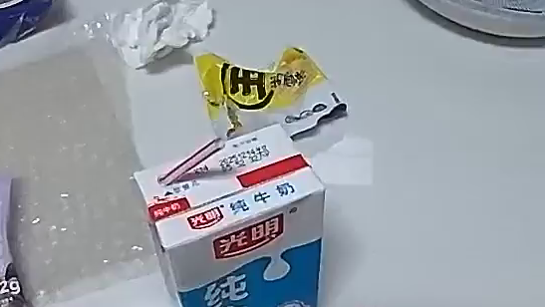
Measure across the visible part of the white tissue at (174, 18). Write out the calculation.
Real size ~ 8.0 cm
Opposite edges: (116, 48), (208, 2)
Size in pixels = sqrt((208 - 116)**2 + (48 - 2)**2) = 103 px
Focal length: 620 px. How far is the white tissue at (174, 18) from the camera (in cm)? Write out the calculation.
Distance from the camera = focal length * real size / size in pixels = 620 * 8.0 / 103 = 48.2 cm
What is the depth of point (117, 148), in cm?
38.7
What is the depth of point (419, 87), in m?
0.419
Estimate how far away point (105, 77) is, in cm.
43.6
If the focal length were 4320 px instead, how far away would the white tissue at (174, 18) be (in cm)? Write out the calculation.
Distance from the camera = focal length * real size / size in pixels = 4320 * 8.0 / 103 = 335.5 cm
